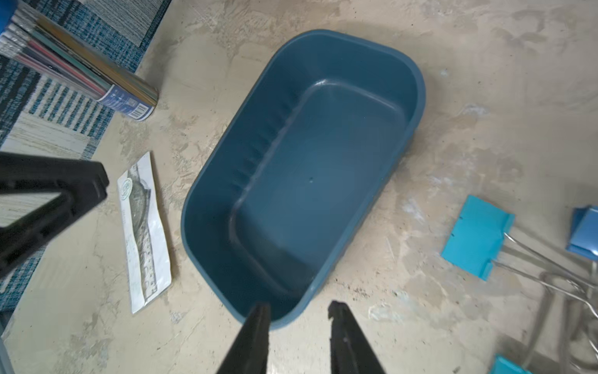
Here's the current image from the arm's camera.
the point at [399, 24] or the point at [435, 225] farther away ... the point at [399, 24]
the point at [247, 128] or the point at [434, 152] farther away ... the point at [247, 128]
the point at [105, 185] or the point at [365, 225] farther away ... the point at [365, 225]
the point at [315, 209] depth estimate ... 28.3 cm
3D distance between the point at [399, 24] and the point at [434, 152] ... 15.2 cm
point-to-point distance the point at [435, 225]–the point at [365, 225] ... 6.1 cm
